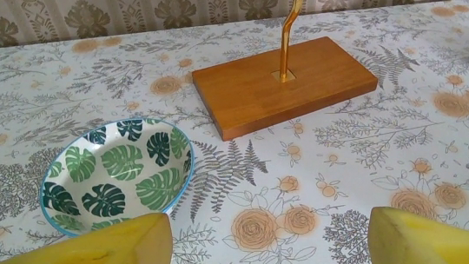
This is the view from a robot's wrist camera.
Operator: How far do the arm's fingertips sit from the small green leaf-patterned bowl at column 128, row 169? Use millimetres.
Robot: Close to 276 mm.
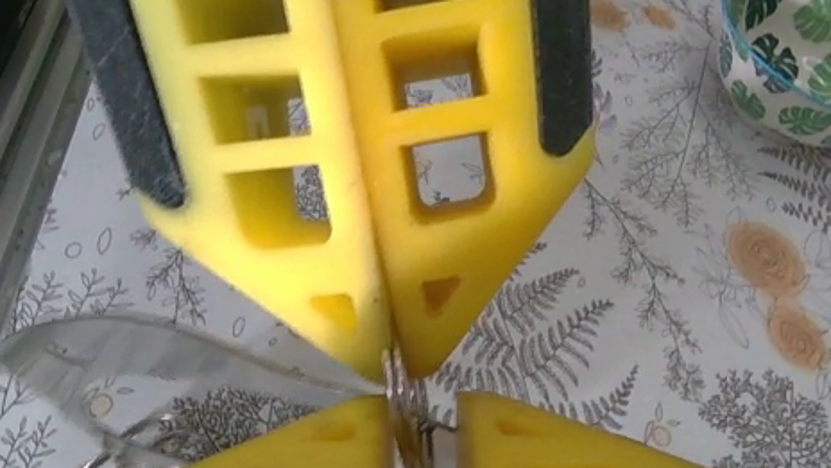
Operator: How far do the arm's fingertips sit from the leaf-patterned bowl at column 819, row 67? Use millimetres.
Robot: Close to 410 mm.
